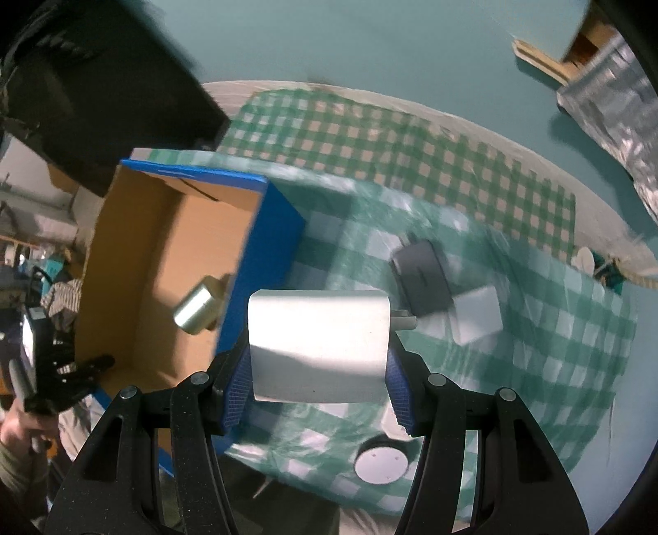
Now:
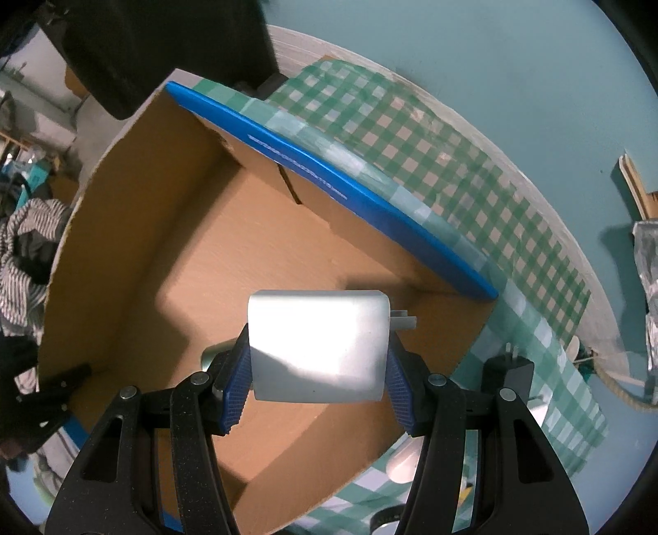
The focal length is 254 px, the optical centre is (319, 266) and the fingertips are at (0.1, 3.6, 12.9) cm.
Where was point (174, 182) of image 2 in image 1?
[147, 215]
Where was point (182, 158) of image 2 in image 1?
[146, 199]
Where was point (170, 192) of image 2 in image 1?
[146, 222]
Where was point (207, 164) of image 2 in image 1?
[164, 200]
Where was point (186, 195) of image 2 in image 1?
[157, 222]
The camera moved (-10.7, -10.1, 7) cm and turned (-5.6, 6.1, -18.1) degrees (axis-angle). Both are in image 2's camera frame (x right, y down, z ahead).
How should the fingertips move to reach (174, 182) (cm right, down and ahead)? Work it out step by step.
Same point in image 1: (147, 215)
Lens distortion: too large to triangulate
Depth by eye ≈ 17.6 cm
Right of the camera ≈ -11.9 cm
Down from the camera ≈ -6.9 cm
From the fingertips = (right, down, depth) − fingertips = (-11.9, -6.9, 17.6) − (0.1, 3.6, 12.9) = (-12.0, -10.5, 4.7) cm
If I closed now, would that point be between the fingertips? no
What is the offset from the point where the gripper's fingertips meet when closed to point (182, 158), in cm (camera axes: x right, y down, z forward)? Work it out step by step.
Same point in image 1: (146, 199)
Lens distortion: too large to triangulate
Depth by eye ≈ 16.5 cm
Right of the camera ≈ -10.8 cm
Down from the camera ≈ -8.5 cm
From the fingertips = (right, down, depth) − fingertips = (-10.8, -8.5, 16.5) − (0.1, 3.6, 12.9) = (-10.9, -12.1, 3.6) cm
If I closed now, would that point be between the fingertips? no
